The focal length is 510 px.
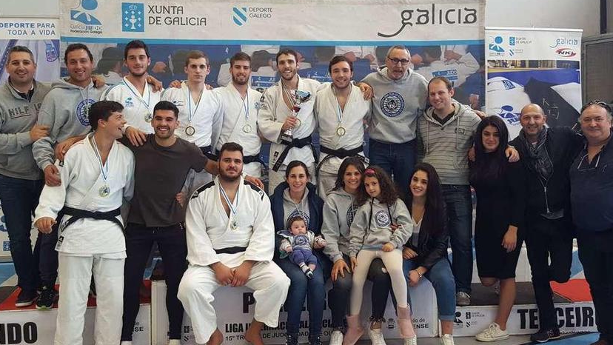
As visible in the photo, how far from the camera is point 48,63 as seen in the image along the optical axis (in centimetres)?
495

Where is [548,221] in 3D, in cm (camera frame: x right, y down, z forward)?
(171, 35, 360)

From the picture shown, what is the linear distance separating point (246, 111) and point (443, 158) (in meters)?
1.56

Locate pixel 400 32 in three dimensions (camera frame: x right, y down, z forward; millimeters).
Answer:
(941, -1410, 5135)

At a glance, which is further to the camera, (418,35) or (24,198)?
(418,35)

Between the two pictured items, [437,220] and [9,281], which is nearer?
[437,220]

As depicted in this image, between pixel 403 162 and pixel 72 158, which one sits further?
pixel 403 162

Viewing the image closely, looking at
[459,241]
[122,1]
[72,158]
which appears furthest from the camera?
[122,1]

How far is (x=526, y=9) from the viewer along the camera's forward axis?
691 centimetres

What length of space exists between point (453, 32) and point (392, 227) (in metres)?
2.50

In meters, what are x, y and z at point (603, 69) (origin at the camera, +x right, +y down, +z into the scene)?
(3.82, -1.32, 6.58)

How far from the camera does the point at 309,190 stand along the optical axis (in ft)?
12.5

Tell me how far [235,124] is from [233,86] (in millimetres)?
324

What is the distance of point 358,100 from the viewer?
4065mm

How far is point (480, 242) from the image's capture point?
3790 mm

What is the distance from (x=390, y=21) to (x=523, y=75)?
59.8 inches

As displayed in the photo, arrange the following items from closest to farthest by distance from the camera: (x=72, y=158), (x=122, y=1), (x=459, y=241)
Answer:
(x=72, y=158)
(x=459, y=241)
(x=122, y=1)

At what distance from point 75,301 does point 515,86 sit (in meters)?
4.55

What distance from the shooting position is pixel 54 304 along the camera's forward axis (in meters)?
3.57

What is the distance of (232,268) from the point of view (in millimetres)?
3472

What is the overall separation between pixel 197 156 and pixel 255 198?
19.8 inches

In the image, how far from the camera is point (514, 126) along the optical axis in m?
5.38

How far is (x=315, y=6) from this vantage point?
5039mm
